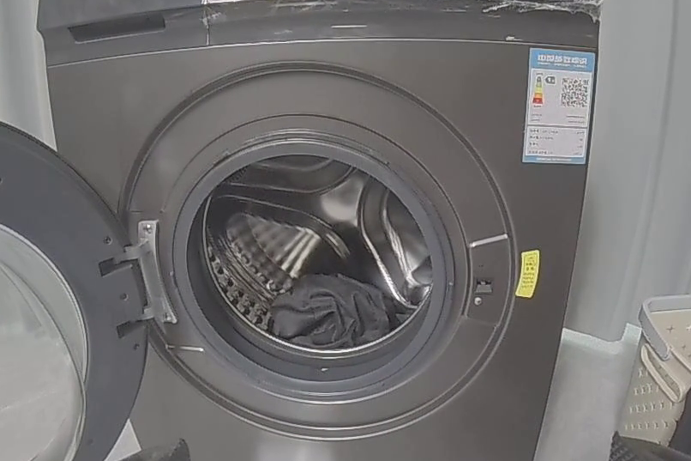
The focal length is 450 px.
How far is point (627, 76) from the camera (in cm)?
92.9
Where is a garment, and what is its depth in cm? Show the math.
Position in the image: (325, 308)
Edge pixels: (271, 309), (388, 315)
Span in the image = √((388 − 271)² + (315 − 309)²) = 117 px
Actual span ≈ 17.4 cm
Depth = focal length × actual span ÷ span in the image = 450 × 17.4 ÷ 117 = 66.9 cm
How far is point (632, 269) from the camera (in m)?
1.052
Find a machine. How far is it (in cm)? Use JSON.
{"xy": [359, 57], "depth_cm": 40.2}
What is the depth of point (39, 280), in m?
0.366
